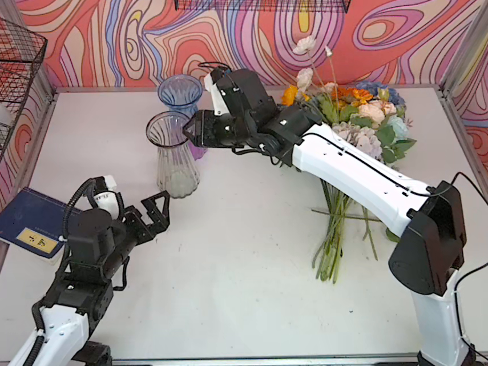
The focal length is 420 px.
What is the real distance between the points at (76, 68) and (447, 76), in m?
1.105
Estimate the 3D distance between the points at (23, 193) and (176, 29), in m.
0.567
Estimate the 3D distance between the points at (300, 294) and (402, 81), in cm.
75.7
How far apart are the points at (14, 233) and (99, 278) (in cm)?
39.3
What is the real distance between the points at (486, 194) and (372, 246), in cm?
40.6
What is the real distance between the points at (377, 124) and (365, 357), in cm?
48.6
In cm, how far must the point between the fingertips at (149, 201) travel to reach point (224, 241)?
20.8
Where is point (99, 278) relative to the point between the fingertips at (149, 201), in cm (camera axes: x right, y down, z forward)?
-3.8, 8.3, -20.2
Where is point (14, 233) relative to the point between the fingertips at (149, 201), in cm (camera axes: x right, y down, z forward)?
-31.2, 8.5, 8.0
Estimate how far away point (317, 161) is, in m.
0.579
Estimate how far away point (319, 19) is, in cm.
112.0
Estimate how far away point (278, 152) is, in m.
0.618
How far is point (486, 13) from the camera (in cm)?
107.9
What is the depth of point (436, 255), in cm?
50.5
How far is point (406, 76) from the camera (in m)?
1.278
